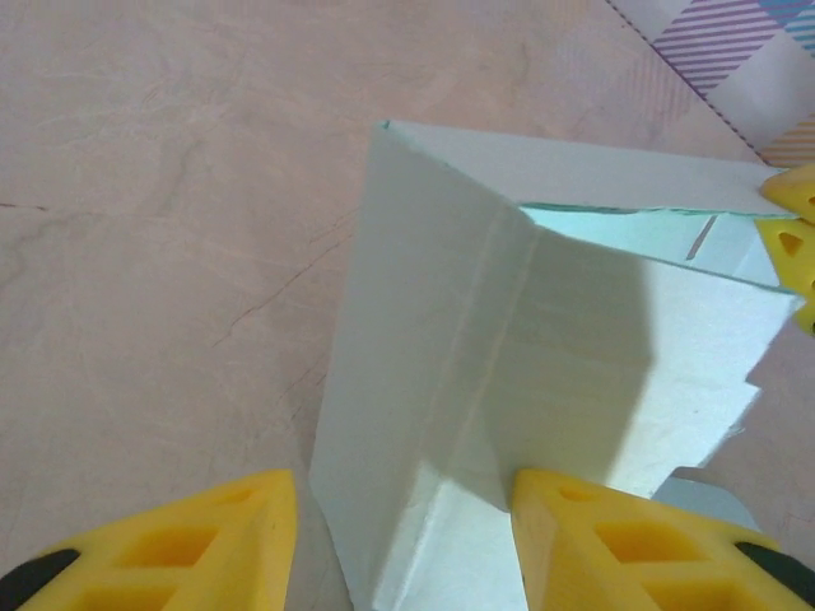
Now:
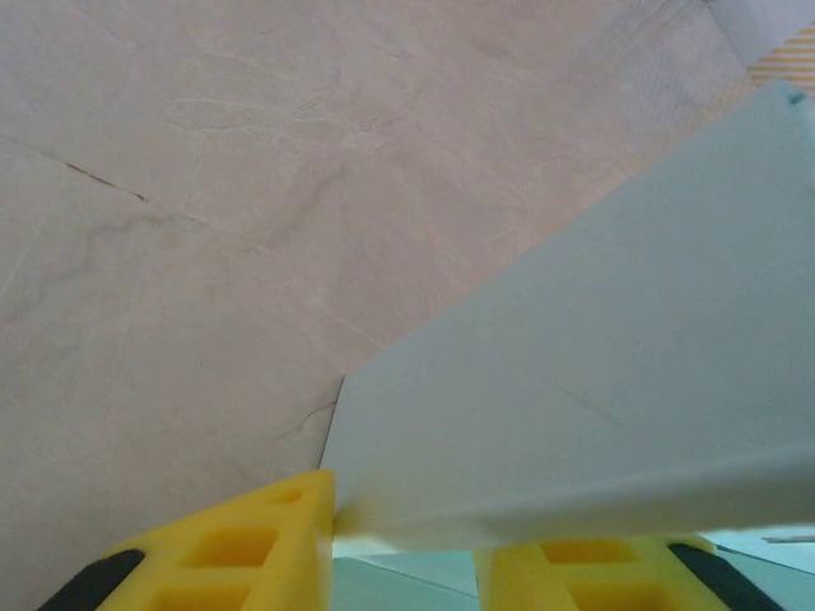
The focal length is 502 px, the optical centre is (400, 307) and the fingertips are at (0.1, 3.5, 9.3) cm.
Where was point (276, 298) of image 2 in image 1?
[179, 251]
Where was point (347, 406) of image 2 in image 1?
[260, 310]
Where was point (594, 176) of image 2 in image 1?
[419, 82]
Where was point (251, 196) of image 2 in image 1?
[129, 182]
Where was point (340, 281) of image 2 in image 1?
[225, 225]
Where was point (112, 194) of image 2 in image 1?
[18, 212]
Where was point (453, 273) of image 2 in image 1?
[315, 194]
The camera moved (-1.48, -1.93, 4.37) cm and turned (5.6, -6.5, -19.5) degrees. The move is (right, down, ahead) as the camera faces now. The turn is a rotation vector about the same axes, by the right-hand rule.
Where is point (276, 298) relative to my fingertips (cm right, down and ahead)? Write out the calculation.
In image 1: (179, 251)
Lens distortion: small
With the camera's turn undone = (179, 251) rotated by (-5.6, 6.5, 19.5) degrees = (267, 243)
Shift in y = 243 - 298 = -55 px
Pixels from centre = 243 - 307 = -64 px
Depth = (focal length × move down - pixels from centre × move ahead) / shift = (502 × (-1.93) - (-64) × 4.37) / (-55) = (-968.86 - (-279.68)) / (-55) = -689.18 / (-55) = 12.5 cm
Right of the camera = (x - centre x) × depth / focal length = (276 - 400) × 12.5 / 502 = -3.1 cm
Down from the camera = (y - centre y) × depth / focal length = (298 - 307) × 12.5 / 502 = -0.2 cm
Offset = (right, down, depth) - fingertips = (-3.1, -0.2, 12.5) - (0.1, 3.5, 9.3) = (-3.2, -3.7, 3.2) cm
Is that point where the fingertips would close? no
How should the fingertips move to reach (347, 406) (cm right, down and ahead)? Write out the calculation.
In image 1: (260, 310)
Lens distortion: small
With the camera's turn undone = (260, 310) rotated by (-5.6, 6.5, 19.5) degrees = (317, 321)
Shift in y = 321 - 406 = -85 px
Pixels from centre = 321 - 307 = 14 px
Depth = (focal length × move down - pixels from centre × move ahead) / shift = (502 × (-1.93) - 14 × 4.37) / (-85) = (-968.86 - 61.18) / (-85) = -1030.04 / (-85) = 12.1 cm
Right of the camera = (x - centre x) × depth / focal length = (347 - 400) × 12.1 / 502 = -1.3 cm
Down from the camera = (y - centre y) × depth / focal length = (406 - 307) × 12.1 / 502 = 2.4 cm
Offset = (right, down, depth) - fingertips = (-1.3, 2.4, 12.1) - (0.1, 3.5, 9.3) = (-1.4, -1.1, 2.8) cm
Is that point where the fingertips would close? no
